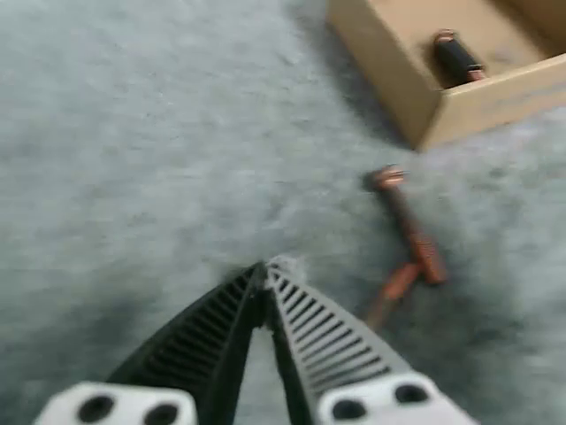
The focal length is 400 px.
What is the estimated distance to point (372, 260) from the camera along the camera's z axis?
22.8cm

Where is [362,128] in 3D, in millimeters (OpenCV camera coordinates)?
(56, -61, 281)

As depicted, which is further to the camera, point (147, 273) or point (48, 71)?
point (48, 71)

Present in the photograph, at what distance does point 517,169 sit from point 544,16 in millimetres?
142

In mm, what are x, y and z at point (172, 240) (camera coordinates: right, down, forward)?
(-65, 15, 235)

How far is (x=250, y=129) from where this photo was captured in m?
0.281

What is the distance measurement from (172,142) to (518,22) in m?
0.300

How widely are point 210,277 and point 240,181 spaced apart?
68mm

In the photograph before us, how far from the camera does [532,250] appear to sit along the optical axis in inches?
9.00

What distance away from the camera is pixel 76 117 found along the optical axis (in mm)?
288

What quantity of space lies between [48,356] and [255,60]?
24.8cm

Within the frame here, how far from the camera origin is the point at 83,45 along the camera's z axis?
0.333m

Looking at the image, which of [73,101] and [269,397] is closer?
[269,397]

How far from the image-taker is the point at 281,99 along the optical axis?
11.69 inches

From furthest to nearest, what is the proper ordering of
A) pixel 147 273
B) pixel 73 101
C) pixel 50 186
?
1. pixel 73 101
2. pixel 50 186
3. pixel 147 273

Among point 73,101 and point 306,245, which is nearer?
point 306,245

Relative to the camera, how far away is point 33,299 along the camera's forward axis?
21.6cm

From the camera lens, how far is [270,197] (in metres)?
0.250

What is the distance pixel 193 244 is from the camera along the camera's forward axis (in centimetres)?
23.3

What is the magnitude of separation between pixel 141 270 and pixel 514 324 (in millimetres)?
203

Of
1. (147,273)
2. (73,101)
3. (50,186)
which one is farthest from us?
(73,101)

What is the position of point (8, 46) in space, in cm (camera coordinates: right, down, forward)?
(-23.1, -14.2, 33.4)

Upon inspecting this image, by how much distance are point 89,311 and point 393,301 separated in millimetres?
162
